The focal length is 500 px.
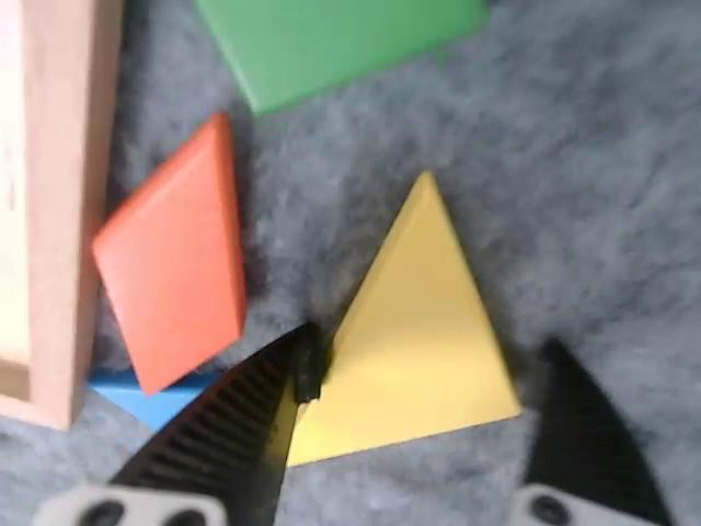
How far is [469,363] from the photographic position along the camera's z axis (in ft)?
0.373

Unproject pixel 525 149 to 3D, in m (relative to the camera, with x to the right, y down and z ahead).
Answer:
(0.032, -0.019, 0.088)

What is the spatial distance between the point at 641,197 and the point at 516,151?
0.026 metres

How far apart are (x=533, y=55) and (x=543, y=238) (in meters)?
0.036

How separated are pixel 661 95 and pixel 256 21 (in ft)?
0.212

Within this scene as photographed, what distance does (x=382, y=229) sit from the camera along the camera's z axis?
3.93 inches

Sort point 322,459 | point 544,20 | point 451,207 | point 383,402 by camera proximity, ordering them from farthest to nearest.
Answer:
point 322,459, point 383,402, point 451,207, point 544,20

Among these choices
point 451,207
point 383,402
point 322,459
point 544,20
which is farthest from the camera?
point 322,459

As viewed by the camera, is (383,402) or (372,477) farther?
(372,477)

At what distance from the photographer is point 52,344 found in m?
0.112

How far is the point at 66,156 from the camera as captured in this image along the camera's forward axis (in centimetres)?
8.3

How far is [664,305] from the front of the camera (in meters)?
0.108

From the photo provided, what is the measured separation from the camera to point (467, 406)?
0.403 ft

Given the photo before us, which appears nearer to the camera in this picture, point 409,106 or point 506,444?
point 409,106

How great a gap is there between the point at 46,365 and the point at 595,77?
12.8 centimetres

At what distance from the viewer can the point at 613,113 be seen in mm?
83

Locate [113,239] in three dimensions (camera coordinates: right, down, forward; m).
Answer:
(-0.044, -0.003, 0.094)

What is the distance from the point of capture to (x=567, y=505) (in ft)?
0.237

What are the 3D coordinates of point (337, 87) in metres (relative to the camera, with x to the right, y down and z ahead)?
(-0.001, -0.028, 0.083)

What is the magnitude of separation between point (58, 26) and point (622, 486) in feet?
0.357

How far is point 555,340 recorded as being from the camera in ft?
0.381

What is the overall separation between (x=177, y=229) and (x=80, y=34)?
0.034 meters

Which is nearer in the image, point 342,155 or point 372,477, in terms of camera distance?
point 342,155
